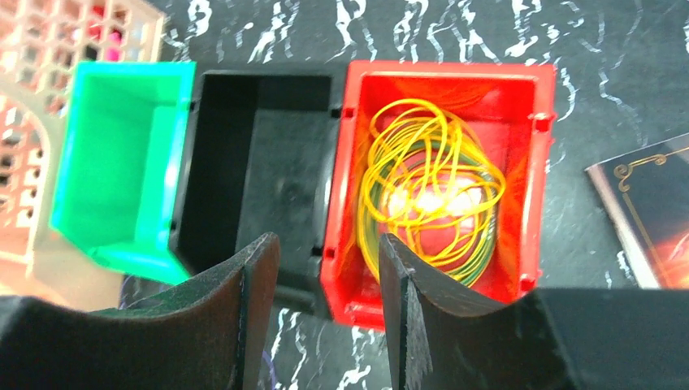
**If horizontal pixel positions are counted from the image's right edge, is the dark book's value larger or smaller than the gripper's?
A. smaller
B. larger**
A

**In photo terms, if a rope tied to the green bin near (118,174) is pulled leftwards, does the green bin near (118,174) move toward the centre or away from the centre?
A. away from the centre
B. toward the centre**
A

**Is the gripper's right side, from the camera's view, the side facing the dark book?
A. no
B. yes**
B

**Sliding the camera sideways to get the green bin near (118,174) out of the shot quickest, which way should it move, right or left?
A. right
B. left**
A

